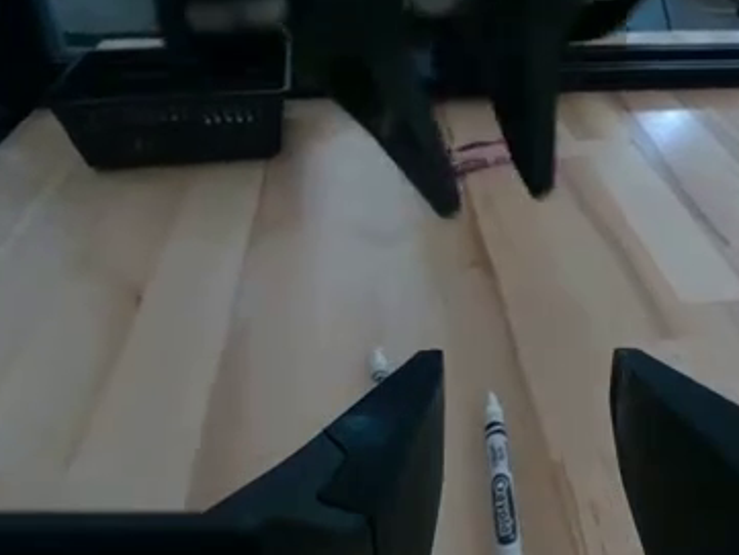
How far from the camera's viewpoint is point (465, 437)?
0.886 feet

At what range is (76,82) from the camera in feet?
1.567

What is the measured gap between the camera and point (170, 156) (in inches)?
18.50

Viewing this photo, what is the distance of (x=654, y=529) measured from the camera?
0.083m

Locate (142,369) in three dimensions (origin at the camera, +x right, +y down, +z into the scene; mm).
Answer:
(-100, 41, 316)

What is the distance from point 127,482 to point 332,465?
0.223 m

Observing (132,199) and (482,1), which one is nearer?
(482,1)

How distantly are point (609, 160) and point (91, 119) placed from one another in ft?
1.138

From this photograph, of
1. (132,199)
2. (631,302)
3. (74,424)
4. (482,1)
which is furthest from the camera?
(132,199)

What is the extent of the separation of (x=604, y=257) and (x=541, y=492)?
168 mm

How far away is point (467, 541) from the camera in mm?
232

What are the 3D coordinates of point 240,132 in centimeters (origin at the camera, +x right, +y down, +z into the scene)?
(-8.5, -9.8, 46.3)

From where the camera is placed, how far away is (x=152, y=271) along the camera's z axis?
1.245 ft

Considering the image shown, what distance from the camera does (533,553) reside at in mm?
226

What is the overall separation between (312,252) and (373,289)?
0.164ft

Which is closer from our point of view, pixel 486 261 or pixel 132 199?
pixel 486 261

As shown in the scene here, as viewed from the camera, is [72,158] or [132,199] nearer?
[132,199]

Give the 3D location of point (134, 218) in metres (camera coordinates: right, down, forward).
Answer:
(-0.140, -0.036, 0.426)

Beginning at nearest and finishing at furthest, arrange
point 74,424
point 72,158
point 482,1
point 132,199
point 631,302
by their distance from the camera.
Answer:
point 482,1 → point 74,424 → point 631,302 → point 132,199 → point 72,158

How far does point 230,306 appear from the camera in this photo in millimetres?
350

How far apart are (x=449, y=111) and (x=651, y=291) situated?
0.862 feet

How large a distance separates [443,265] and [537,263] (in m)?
0.053

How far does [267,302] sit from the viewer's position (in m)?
0.351
